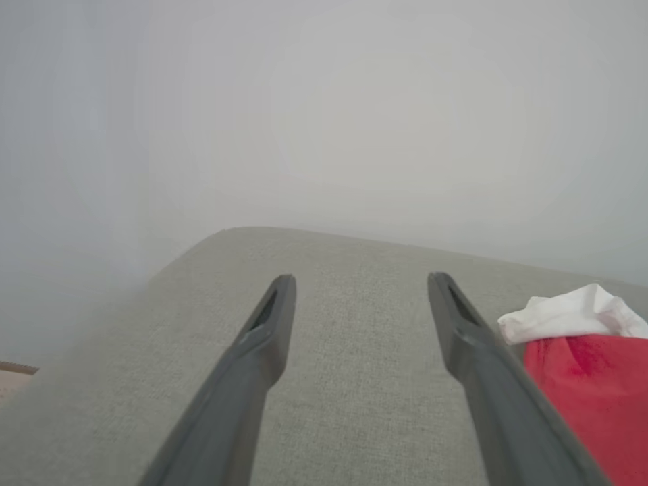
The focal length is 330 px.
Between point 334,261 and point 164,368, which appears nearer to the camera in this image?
point 164,368

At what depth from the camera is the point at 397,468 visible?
8.10 inches

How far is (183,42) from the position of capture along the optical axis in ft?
1.673

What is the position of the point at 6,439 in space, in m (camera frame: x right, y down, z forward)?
(-0.214, 0.133, 0.238)

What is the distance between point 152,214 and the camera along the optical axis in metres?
0.680

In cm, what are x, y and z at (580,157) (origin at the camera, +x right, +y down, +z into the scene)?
(43.0, -14.4, 50.2)

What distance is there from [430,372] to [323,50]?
460 millimetres

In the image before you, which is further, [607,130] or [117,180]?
[117,180]

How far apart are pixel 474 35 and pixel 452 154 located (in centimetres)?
17.7

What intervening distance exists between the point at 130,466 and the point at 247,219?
473mm

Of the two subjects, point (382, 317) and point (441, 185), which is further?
point (441, 185)

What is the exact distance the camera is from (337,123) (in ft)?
1.763

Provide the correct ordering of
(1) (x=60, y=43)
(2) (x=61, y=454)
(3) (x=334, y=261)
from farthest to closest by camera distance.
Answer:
(1) (x=60, y=43) → (3) (x=334, y=261) → (2) (x=61, y=454)

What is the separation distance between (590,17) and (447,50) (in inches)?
8.33

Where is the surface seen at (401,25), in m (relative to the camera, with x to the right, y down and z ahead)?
(0.111, -0.314, 0.454)

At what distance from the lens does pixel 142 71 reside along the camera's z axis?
1.783 ft

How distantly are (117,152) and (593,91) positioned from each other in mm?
806

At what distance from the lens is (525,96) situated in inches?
18.68

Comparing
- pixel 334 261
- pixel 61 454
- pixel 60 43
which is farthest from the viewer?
pixel 60 43

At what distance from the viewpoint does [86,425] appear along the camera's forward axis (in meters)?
0.241

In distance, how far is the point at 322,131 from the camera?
1.799 ft

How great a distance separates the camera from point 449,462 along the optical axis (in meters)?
0.204

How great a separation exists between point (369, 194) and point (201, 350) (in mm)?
397
